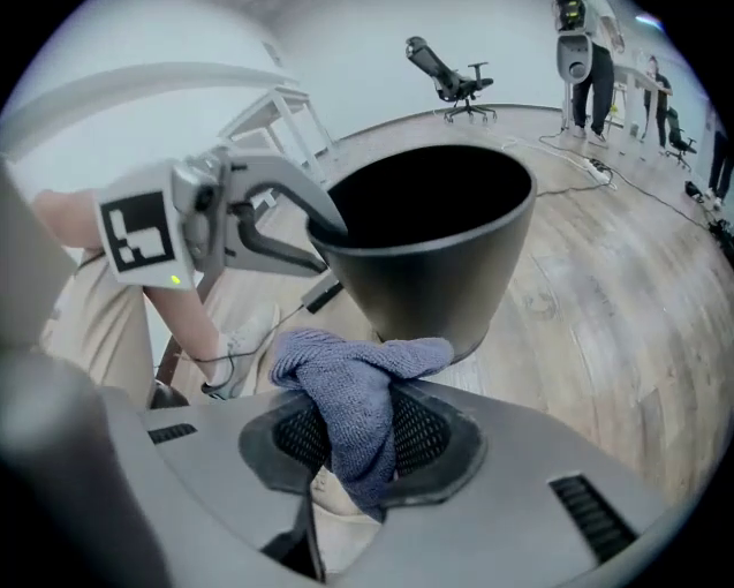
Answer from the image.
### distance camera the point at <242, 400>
About 6.3 cm.

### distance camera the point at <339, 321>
About 40.4 cm.

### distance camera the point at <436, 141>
About 102.0 cm.

